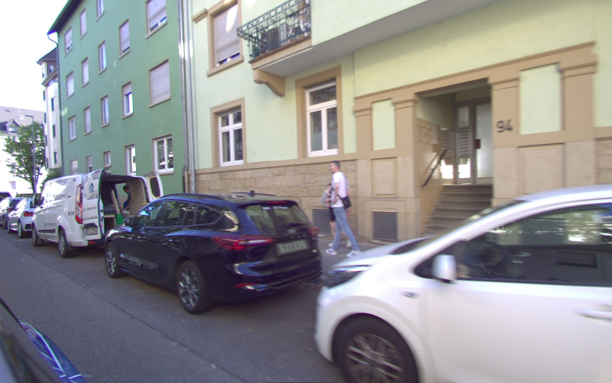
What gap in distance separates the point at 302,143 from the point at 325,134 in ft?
2.16

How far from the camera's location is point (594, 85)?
455 cm

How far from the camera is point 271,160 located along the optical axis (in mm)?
9158

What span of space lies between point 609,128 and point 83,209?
962cm

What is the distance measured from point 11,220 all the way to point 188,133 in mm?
7435

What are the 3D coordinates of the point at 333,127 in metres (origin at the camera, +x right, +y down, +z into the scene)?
(0.86, -1.63, 8.50)

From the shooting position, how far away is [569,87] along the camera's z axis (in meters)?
4.77

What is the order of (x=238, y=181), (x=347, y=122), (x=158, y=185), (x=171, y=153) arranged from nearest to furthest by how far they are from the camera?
(x=347, y=122) → (x=158, y=185) → (x=238, y=181) → (x=171, y=153)

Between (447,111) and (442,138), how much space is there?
959 millimetres

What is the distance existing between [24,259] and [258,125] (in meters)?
6.73

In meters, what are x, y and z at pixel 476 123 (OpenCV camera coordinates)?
(4.66, -1.72, 8.45)

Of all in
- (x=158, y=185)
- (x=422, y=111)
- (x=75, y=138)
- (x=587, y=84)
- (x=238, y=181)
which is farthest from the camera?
(x=75, y=138)

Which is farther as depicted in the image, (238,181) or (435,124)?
(238,181)

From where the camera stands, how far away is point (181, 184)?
1261 centimetres

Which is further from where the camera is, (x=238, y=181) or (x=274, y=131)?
(x=238, y=181)

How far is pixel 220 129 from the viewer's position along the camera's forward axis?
1106 centimetres

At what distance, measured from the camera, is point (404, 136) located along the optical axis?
646cm

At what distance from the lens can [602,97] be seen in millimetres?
4615

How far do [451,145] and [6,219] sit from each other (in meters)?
17.0

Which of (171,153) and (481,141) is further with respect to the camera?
(171,153)

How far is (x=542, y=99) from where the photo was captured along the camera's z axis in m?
5.00

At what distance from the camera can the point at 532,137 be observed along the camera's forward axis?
5091 millimetres

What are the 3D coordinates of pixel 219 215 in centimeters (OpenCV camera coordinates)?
(-98, 30, 379)
